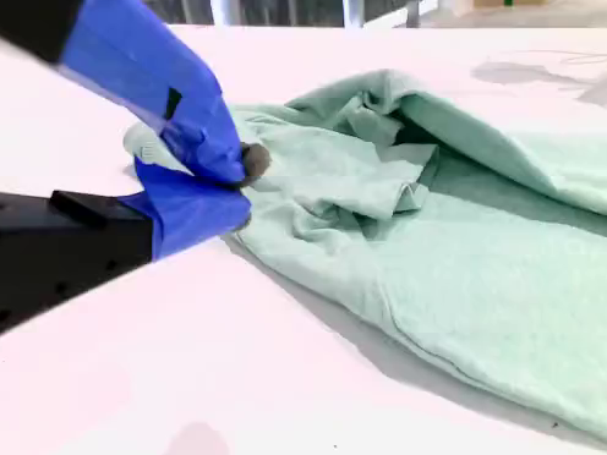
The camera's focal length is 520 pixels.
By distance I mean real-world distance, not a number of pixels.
Q: How much is the distance from point (53, 382) to point (342, 323)? Reply in plain English.
A: roughly 11.7 centimeters
Q: Quick one: depth of point (342, 323)? Reply in plain English.
A: Roughly 22.8 centimeters.
Q: Distance between point (328, 213) and point (38, 449) please
Reply in plain English.
A: About 17.1 centimeters apart.
Q: Point (488, 390) and point (521, 443): distance? Reply in plain English.
A: 2.1 centimeters
Q: Say which is more distant from the camera: point (53, 382) or point (328, 213). Reply in plain English.
A: It's point (328, 213).
Q: Which is nearer in depth, point (556, 297) or point (38, 449)? Reply in plain English.
A: The closer one is point (38, 449).
Q: How far off is point (488, 390) from whoever took this picture? Reply in plain English.
A: Around 19.0 centimeters.
Q: So how far away from us is point (521, 443) in this picture? Reply in plain English.
A: I'd estimate 17.4 centimeters.
